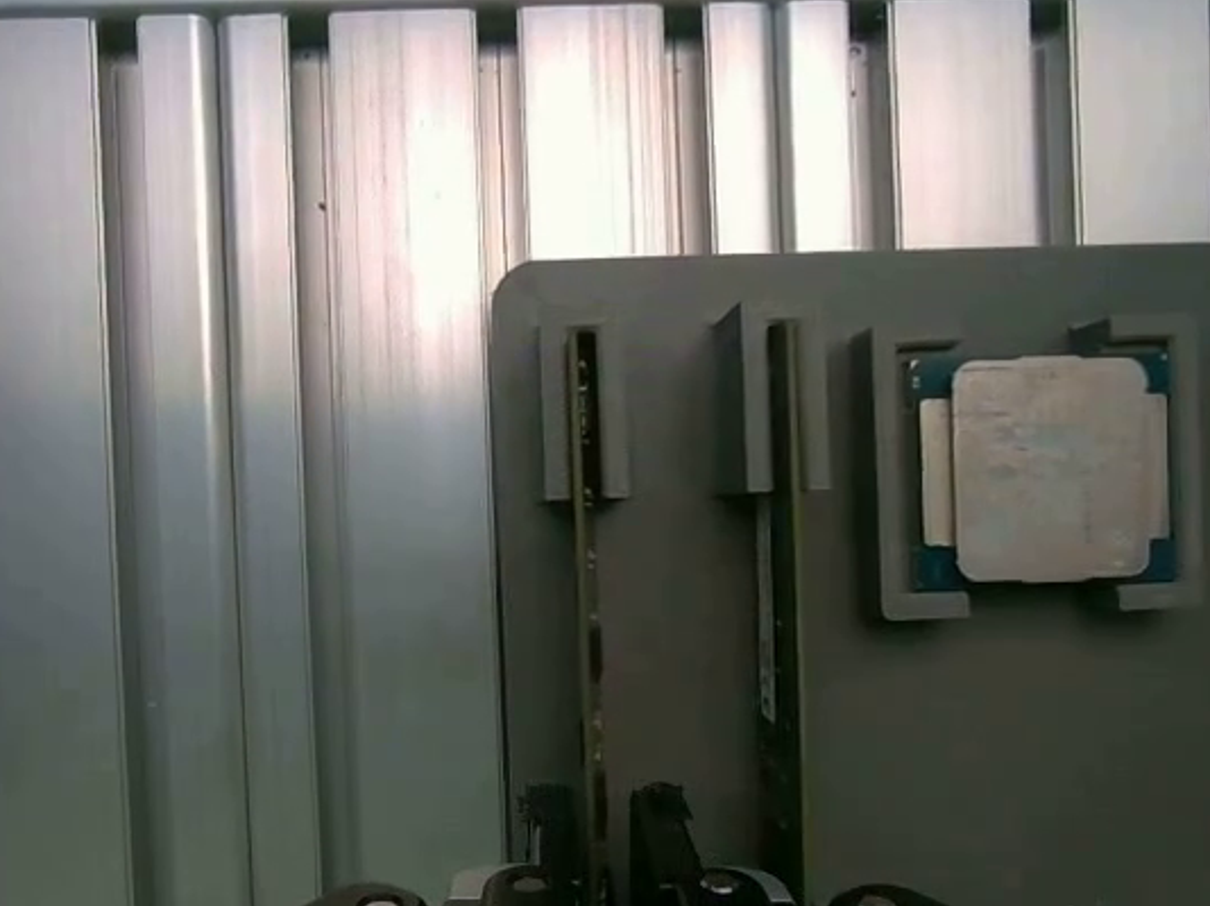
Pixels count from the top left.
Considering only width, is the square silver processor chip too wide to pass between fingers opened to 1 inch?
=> yes
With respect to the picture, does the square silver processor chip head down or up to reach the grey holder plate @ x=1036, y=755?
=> down
